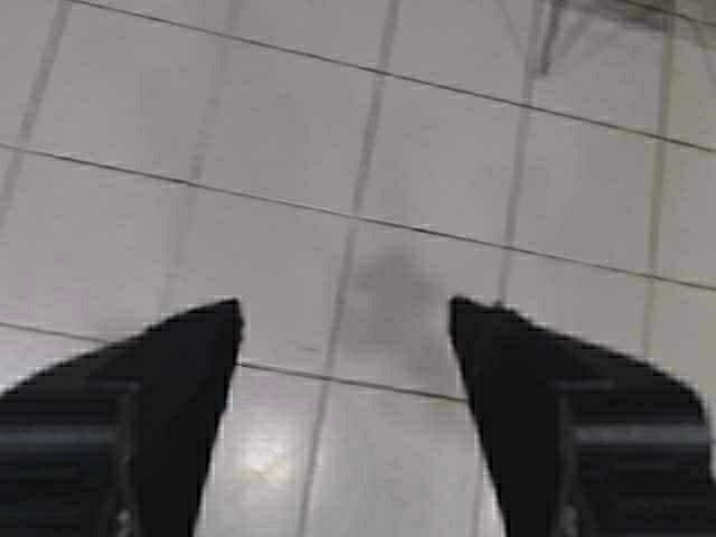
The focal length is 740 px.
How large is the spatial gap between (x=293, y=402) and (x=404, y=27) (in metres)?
0.670

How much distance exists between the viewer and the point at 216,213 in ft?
3.888

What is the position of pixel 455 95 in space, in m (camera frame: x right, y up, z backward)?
(0.168, 0.335, -1.276)

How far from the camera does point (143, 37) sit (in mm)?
1217

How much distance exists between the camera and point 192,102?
1.212m

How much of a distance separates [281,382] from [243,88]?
488 millimetres

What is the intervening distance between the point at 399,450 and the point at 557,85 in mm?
688

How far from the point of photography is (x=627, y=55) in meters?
1.332

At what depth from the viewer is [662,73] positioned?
1336 mm

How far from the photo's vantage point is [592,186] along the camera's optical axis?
4.194ft

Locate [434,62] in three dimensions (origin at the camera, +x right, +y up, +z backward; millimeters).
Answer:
(132, 395, -1283)

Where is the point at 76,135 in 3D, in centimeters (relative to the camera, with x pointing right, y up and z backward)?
(-44.4, 24.4, -117.2)

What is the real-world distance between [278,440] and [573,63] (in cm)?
82.8

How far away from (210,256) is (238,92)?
282 mm

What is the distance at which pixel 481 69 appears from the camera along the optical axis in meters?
1.291

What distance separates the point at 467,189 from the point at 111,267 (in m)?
0.587

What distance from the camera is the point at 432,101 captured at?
1266 millimetres

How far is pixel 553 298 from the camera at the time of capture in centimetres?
123.3
